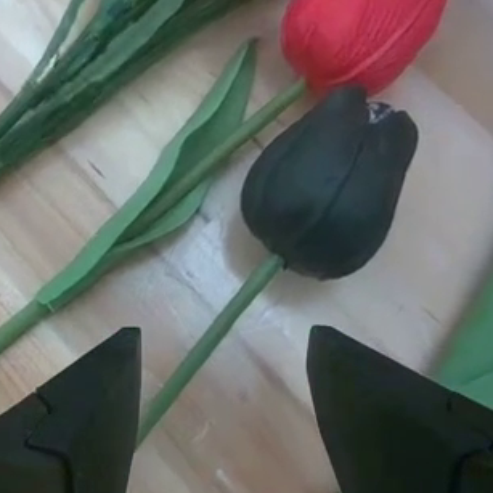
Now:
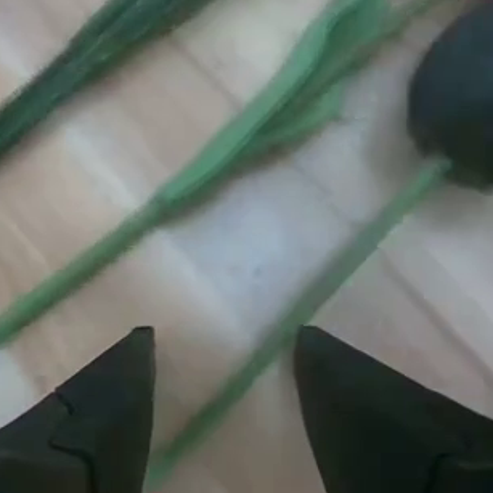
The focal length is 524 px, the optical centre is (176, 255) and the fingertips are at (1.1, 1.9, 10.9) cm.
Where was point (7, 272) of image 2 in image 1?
out of view
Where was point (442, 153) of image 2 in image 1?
[275, 251]
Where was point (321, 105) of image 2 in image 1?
[178, 211]
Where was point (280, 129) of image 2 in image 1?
[143, 235]
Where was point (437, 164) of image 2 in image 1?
[277, 257]
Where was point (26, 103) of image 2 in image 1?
out of view
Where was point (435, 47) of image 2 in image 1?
[260, 159]
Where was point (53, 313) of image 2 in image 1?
out of view
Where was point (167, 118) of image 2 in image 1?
[52, 220]
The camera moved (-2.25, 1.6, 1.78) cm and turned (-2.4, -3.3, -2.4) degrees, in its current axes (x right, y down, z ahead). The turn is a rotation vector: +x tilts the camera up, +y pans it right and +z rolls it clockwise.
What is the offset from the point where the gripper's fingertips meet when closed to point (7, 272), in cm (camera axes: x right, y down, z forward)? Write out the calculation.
Match in image 1: out of view, so can't triangulate
Depth by eye ≈ 11.6 cm
Right of the camera = (x - centre x) · depth / focal length = (7 - 176) · 11.6 / 524 = -3.7 cm
Down from the camera = (y - centre y) · depth / focal length = (272 - 255) · 11.6 / 524 = 0.4 cm
From the fingertips = (right, down, depth) - fingertips = (-3.7, 0.4, 11.6) - (1.1, 1.9, 10.9) = (-4.8, -1.5, 0.7) cm
Between the fingers? maybe
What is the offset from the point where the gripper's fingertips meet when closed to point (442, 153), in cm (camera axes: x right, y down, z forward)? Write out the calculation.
Match in image 1: (275, 251)
Lens distortion: small
Without the rotation = (275, 251) rotated by (2.4, 3.3, 2.4) degrees = (307, 234)
Disparity in x = 307 - 442 = -135 px
Pixels from centre = 307 - 176 = 131 px
Depth = (focal length · move right - pixels from centre · move ahead) / disparity = (524 · (-2.25) - 131 · 1.78) / (-135) = (-1179 - 233.18) / (-135) = -1412.18 / (-135) = 10.5 cm
Right of the camera = (x - centre x) · depth / focal length = (442 - 176) · 10.5 / 524 = 5.3 cm
Down from the camera = (y - centre y) · depth / focal length = (153 - 255) · 10.5 / 524 = -2.0 cm
From the fingertips = (right, down, depth) - fingertips = (5.3, -2.0, 10.5) - (1.1, 1.9, 10.9) = (4.2, -3.9, -0.4) cm
Between the fingers? no
